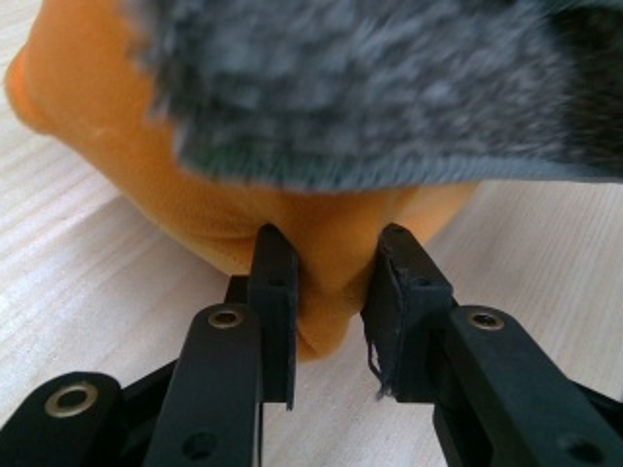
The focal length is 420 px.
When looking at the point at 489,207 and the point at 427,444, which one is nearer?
the point at 427,444

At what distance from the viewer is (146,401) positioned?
64 millimetres

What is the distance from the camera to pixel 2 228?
133 millimetres

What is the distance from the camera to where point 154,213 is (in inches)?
4.48

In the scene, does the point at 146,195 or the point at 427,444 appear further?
the point at 427,444

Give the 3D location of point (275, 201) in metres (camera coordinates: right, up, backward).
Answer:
(-0.007, 0.006, -0.082)

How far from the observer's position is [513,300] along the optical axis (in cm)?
16.8

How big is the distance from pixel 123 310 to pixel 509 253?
0.495ft

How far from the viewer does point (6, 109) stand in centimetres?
15.7

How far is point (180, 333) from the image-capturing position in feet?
0.43

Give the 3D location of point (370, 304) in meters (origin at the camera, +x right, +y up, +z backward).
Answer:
(0.013, -0.016, -0.093)

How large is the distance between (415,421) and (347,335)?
0.03 meters

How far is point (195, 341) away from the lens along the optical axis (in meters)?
0.06

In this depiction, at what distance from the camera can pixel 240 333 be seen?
0.215 feet

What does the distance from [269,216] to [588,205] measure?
0.611ft

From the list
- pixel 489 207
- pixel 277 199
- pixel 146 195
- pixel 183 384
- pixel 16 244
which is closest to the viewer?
pixel 183 384

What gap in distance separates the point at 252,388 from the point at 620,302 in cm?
18.5

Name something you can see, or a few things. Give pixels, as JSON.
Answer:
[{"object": "orange cloth", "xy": [127, 129]}]
